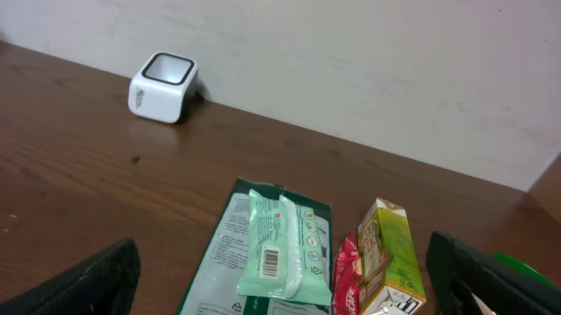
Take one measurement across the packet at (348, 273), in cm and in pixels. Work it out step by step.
Physical span ≈ 2.9 cm
Edge pixels: (333, 273), (361, 274)
Span in pixels = √((361 - 333)² + (274 - 273)²) = 28 px
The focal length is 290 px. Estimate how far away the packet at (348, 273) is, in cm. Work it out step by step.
Depth = focal length × physical span / span in pixels = 290 × 2.9 / 28 = 30.0 cm
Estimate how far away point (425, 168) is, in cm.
60.7
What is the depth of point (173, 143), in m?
0.443
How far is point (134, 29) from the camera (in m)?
0.568
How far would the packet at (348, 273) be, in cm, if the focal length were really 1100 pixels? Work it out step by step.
Depth = focal length × physical span / span in pixels = 1100 × 2.9 / 28 = 113.9 cm
